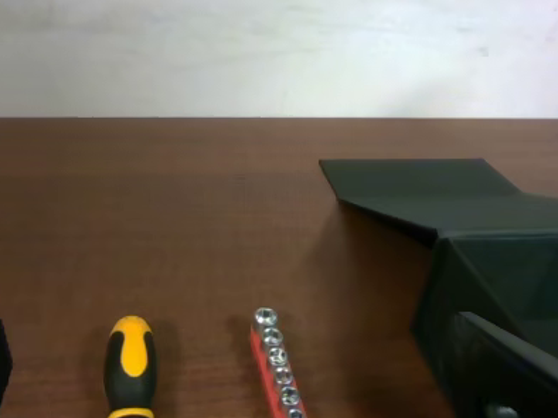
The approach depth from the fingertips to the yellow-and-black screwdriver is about 12.2 cm.
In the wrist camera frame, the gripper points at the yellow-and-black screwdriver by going down.
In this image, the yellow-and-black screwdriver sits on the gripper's left.
